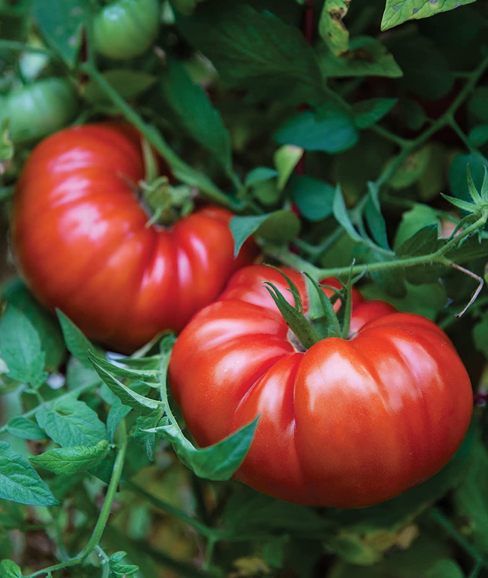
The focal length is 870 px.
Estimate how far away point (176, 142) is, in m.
0.45
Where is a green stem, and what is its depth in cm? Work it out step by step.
Position in the image: (162, 144)
Edges: (81, 65), (237, 209)
Span in pixels = sqrt((237 - 81)**2 + (209 - 65)**2) = 212 px
True span ~ 9.9 cm
Distance from the camera = focal length * true span / span in pixels = 870 * 9.9 / 212 = 40.6 cm
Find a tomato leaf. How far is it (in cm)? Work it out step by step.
Position in the image: (194, 111)
Edges: (164, 68), (231, 168)
Span in pixels = sqrt((231 - 164)**2 + (168 - 68)**2) = 120 px
True span ~ 5.5 cm
Distance from the camera = focal length * true span / span in pixels = 870 * 5.5 / 120 = 39.9 cm
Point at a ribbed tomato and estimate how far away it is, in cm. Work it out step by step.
Position in the image: (322, 395)
Edges: (171, 353), (463, 435)
Span in pixels = sqrt((463 - 171)**2 + (435 - 353)**2) = 303 px
True span ~ 10.5 cm
Distance from the camera = focal length * true span / span in pixels = 870 * 10.5 / 303 = 30.1 cm
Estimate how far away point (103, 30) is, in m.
0.39
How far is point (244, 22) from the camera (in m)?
0.36
